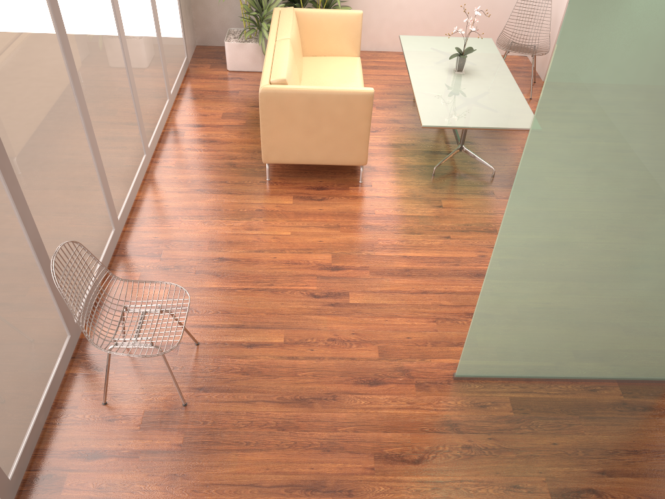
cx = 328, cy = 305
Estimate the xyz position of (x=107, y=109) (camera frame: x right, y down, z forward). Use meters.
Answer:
(-1.51, -1.33, 3.91)

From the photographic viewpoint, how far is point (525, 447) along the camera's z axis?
10.1ft

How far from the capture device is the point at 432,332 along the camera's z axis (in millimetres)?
3651

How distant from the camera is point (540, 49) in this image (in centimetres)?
649

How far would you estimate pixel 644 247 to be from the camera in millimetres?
2691

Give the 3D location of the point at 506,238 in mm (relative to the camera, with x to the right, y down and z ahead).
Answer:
(826, -307, 2650)

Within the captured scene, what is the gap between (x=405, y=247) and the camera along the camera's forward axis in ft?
13.9

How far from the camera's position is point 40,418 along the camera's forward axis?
3008 mm

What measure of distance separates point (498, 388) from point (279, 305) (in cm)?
147

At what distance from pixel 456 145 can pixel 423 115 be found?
0.92m

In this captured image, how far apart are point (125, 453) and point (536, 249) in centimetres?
230

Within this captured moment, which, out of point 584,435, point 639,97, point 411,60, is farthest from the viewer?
point 411,60

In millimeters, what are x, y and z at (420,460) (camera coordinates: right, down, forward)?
(482, 815, 2999)

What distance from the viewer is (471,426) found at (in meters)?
3.16

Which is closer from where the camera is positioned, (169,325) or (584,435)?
(584,435)

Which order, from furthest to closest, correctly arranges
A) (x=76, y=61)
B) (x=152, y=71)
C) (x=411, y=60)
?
(x=411, y=60) > (x=152, y=71) > (x=76, y=61)

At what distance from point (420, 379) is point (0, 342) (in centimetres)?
219

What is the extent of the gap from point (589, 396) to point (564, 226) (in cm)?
123

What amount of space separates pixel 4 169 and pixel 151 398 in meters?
1.38

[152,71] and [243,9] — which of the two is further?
[243,9]

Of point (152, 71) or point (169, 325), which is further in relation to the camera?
point (152, 71)

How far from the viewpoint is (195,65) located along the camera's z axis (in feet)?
21.0

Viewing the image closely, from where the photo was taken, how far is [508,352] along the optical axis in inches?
127
